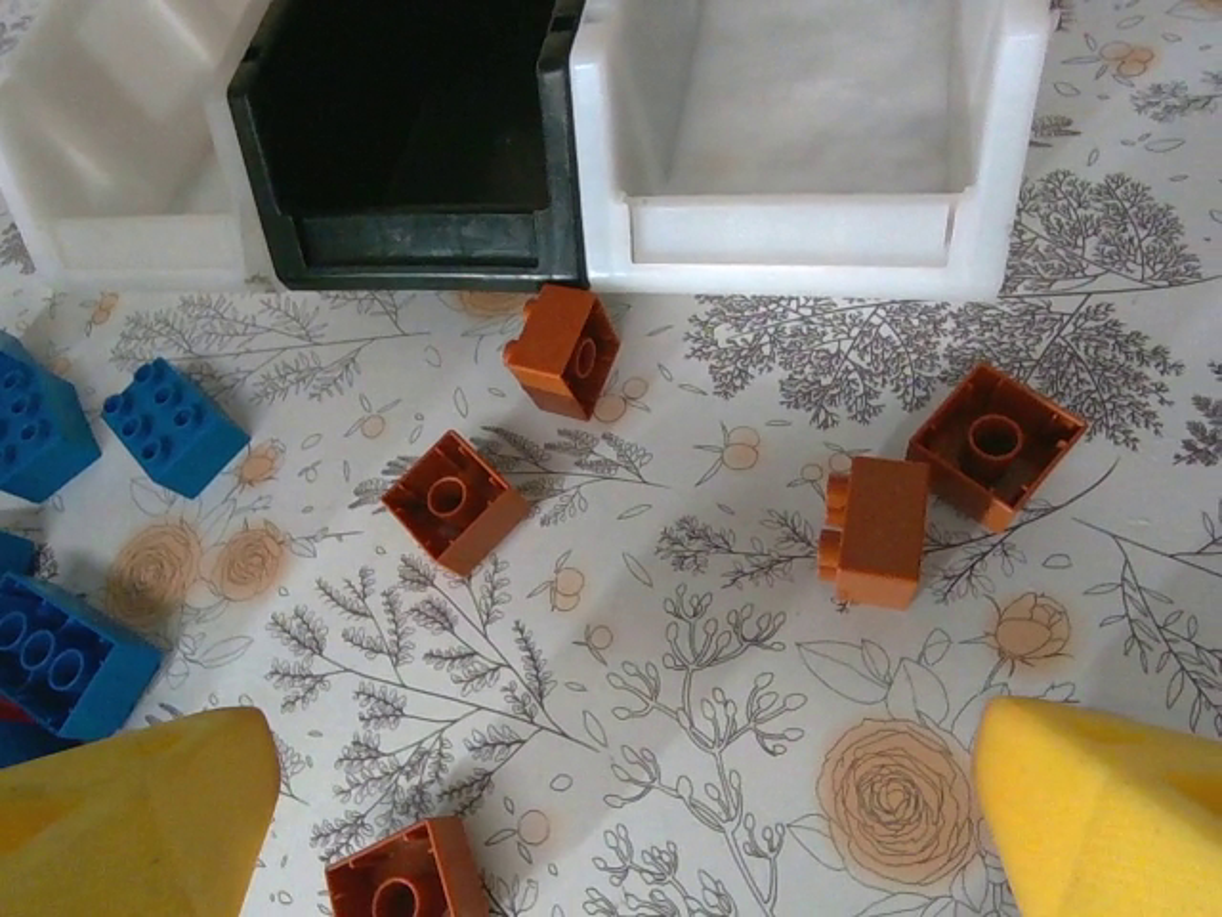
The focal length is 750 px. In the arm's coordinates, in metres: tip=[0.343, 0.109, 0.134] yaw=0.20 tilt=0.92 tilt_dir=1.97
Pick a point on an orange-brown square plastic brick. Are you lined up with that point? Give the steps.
Orange-brown square plastic brick: at (451, 501)
Where the gripper would land if lowered vertically: (736, 784)
Offset right in the image ≈ -0.081 m
Offset up in the image ≈ 0.084 m
Image right, in the arm's axes = (cos(yaw), sin(yaw)) = (cos(0.20), sin(0.20)) = (0.980, 0.199)
Image up, in the arm's axes = (-sin(yaw), cos(yaw)) = (-0.199, 0.980)
Move = offset right · image right + offset up · image up = -0.081 · (0.980, 0.199) + 0.084 · (-0.199, 0.980) = (-0.096, 0.066) m
Goal = tip + move = (0.343, 0.109) + (-0.096, 0.066) = (0.247, 0.175) m
Distance to move = √((-0.096)² + 0.066²) = 0.116 m
Lined up (within 0.02 m)? 0.116 ≥ 0.02, so no
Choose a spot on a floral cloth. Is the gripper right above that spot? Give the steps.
Floral cloth: at (663, 730)
Where the gripper would land if lowered vertically: (736, 784)
Offset right in the image ≈ -0.020 m
Offset up in the image ≈ 0.014 m
Image right, in the arm's axes = (cos(yaw), sin(yaw)) = (cos(0.20), sin(0.20)) = (0.980, 0.199)
Image up, in the arm's axes = (-sin(yaw), cos(yaw)) = (-0.199, 0.980)
Move = offset right · image right + offset up · image up = -0.020 · (0.980, 0.199) + 0.014 · (-0.199, 0.980) = (-0.022, 0.010) m
Goal = tip + move = (0.343, 0.109) + (-0.022, 0.010) = (0.321, 0.119) m
Distance to move = √((-0.022)² + 0.010²) = 0.024 m
Lined up (within 0.02 m)? 0.024 ≥ 0.02, so no
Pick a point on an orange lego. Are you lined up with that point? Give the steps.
Orange lego: at (995, 438)
Where the gripper would land if lowered vertically: (736, 784)
Offset right in the image ≈ 0.079 m
Offset up in the image ≈ 0.083 m
Image right, in the arm's axes = (cos(yaw), sin(yaw)) = (cos(0.20), sin(0.20)) = (0.980, 0.199)
Image up, in the arm's axes = (-sin(yaw), cos(yaw)) = (-0.199, 0.980)
Move = offset right · image right + offset up · image up = 0.079 · (0.980, 0.199) + 0.083 · (-0.199, 0.980) = (0.061, 0.097) m
Goal = tip + move = (0.343, 0.109) + (0.061, 0.097) = (0.404, 0.206) m
Distance to move = √(0.061² + 0.097²) = 0.115 m
Lined up (within 0.02 m)? 0.115 ≥ 0.02, so no
